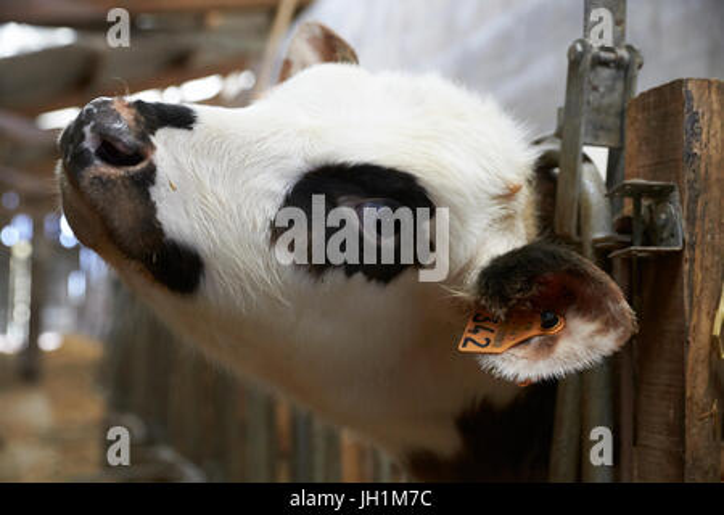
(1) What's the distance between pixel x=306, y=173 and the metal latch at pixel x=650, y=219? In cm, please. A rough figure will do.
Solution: 23 centimeters
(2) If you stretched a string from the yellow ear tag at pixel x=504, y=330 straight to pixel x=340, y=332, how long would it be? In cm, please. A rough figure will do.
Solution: 12 centimeters
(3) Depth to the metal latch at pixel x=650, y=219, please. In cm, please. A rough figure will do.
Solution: 72 centimeters
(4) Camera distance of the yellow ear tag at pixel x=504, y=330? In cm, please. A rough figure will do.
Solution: 72 centimeters
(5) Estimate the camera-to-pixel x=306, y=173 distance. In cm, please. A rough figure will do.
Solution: 74 centimeters
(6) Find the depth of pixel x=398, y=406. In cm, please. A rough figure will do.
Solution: 82 centimeters
